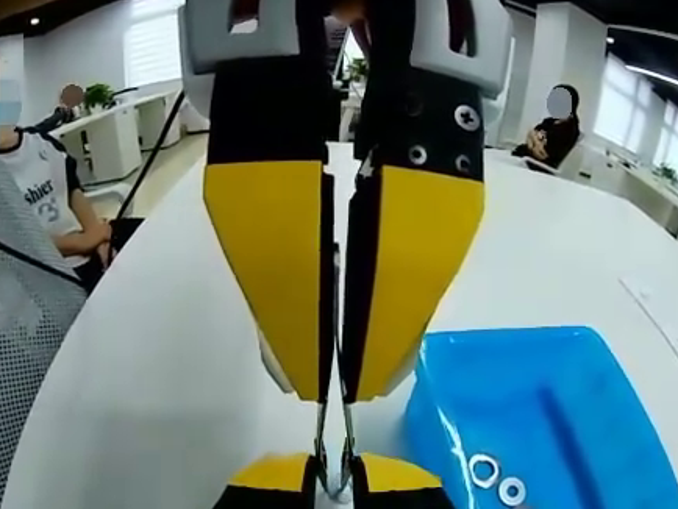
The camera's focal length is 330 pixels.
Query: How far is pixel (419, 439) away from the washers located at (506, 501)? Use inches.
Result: ~2.3in
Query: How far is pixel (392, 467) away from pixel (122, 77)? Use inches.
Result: ~208.4in
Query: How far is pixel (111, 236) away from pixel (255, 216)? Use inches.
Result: ~32.2in
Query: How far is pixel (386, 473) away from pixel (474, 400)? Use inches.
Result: ~4.1in
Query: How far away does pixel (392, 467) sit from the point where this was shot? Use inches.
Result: ~3.2in
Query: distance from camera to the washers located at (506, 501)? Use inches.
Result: ~4.3in
